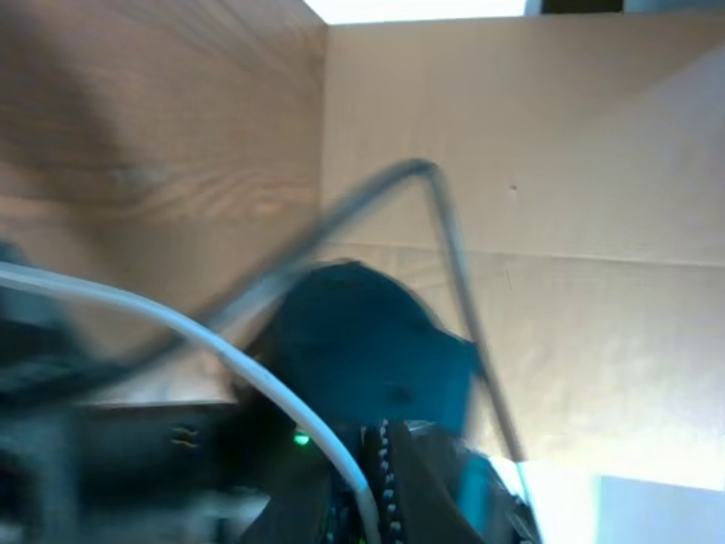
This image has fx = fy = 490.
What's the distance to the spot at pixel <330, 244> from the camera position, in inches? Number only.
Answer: 39
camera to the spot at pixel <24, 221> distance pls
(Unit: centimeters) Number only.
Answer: 37
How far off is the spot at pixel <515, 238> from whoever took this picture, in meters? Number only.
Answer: 0.90
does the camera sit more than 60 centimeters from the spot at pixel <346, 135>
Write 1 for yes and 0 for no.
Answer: 1
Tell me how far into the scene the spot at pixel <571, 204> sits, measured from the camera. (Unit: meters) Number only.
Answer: 0.86
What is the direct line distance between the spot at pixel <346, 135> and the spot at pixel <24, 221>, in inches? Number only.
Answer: 26
